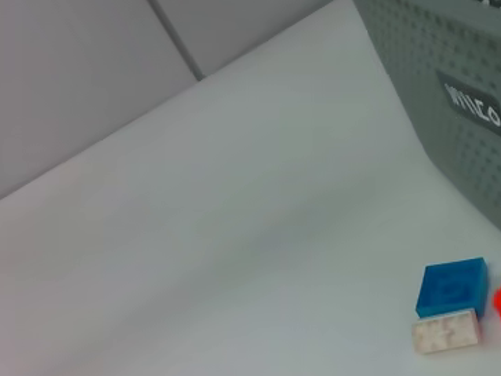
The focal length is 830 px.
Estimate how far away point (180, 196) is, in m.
0.614
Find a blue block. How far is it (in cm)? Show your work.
Pixel: (454, 287)
Edges: (421, 287), (487, 287)
Size in the image = 487 − 421 = 66 px
Physical size ≈ 3.4 cm
Distance = focal length × physical size / size in the image = 830 × 3.4 / 66 = 42.8 cm
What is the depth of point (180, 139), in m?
0.683
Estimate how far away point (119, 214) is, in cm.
63.1
